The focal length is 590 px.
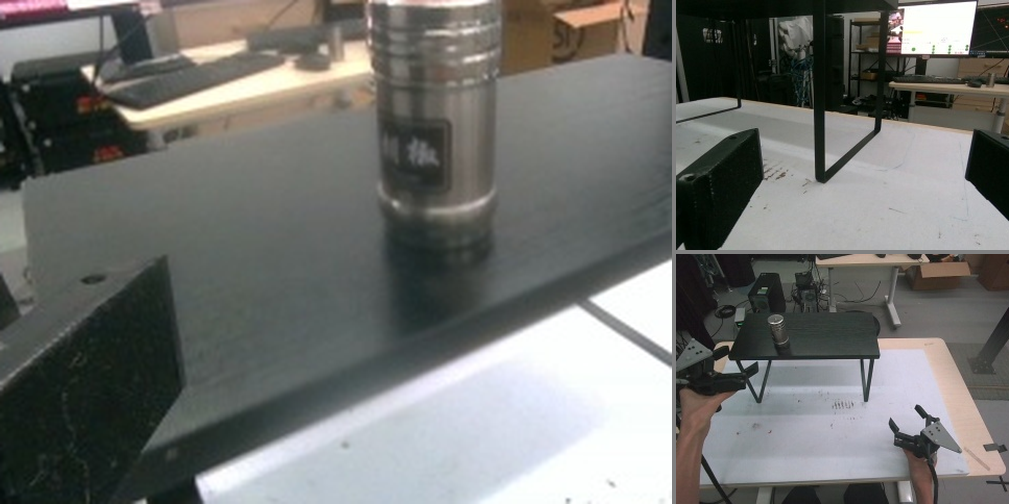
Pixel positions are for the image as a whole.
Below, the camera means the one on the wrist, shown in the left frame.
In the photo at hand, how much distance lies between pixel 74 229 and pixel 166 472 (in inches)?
5.20

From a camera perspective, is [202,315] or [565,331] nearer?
[202,315]

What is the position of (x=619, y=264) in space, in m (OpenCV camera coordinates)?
(0.097, 0.004, 0.192)

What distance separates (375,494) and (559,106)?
0.262 meters

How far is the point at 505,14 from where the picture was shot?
2704 millimetres

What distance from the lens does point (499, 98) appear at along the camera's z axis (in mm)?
348

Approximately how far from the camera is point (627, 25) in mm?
2792

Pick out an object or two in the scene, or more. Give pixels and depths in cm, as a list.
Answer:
- steel canister [434, 114]: 17.4 cm

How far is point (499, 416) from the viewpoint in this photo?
41.1cm

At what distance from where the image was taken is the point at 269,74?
1445mm

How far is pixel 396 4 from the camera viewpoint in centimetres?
16.3

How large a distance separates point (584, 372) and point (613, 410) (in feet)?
0.139

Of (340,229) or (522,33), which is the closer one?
(340,229)

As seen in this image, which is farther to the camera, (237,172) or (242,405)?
(237,172)

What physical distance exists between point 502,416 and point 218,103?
99.8cm

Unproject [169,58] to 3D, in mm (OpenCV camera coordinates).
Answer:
(-421, -496, 1566)

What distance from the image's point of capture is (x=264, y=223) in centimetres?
23.2

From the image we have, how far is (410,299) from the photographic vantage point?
0.180m
